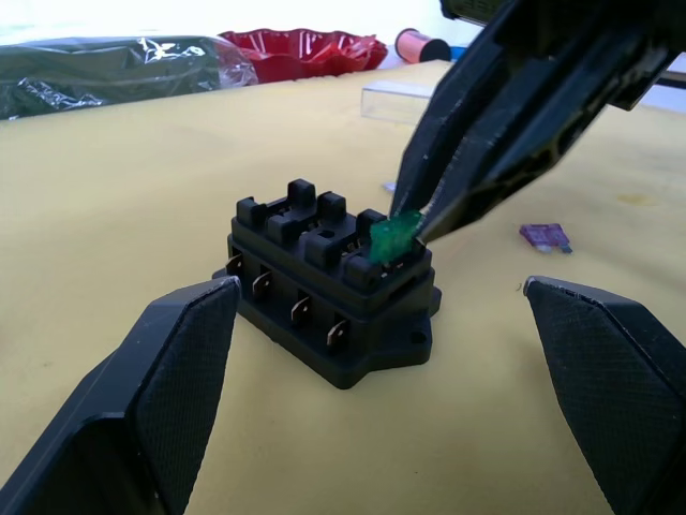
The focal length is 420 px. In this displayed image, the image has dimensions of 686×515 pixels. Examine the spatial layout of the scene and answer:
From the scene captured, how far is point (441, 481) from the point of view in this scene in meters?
0.099

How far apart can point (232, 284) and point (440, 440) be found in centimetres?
6.7

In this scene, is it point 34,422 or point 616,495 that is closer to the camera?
point 616,495

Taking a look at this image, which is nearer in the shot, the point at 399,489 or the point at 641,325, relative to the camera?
the point at 641,325

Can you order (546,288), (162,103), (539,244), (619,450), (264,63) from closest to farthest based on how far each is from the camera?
(619,450) → (546,288) → (539,244) → (162,103) → (264,63)

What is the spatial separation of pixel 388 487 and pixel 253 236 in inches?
3.49

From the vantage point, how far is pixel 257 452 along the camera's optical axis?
0.105m

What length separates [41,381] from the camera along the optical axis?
0.122 meters

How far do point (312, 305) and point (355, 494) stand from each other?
55 mm

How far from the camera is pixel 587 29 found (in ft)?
0.333

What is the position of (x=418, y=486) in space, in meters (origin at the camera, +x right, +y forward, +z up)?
(0.018, 0.099, -0.056)

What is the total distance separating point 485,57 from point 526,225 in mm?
114

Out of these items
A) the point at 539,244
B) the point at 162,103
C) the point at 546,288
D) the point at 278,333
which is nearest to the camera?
the point at 546,288

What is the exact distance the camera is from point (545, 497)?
94 millimetres

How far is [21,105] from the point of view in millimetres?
341

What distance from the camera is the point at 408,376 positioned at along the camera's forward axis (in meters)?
0.128

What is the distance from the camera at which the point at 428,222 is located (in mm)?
116

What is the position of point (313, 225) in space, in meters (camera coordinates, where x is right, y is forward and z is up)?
(-0.010, 0.150, 0.010)

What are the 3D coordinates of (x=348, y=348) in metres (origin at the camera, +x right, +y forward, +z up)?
(0.002, 0.129, -0.029)

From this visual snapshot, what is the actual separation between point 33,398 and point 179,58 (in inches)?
15.42

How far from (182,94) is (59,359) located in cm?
35.9

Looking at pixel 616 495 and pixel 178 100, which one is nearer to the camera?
pixel 616 495

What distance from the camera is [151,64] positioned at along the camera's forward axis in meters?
0.403
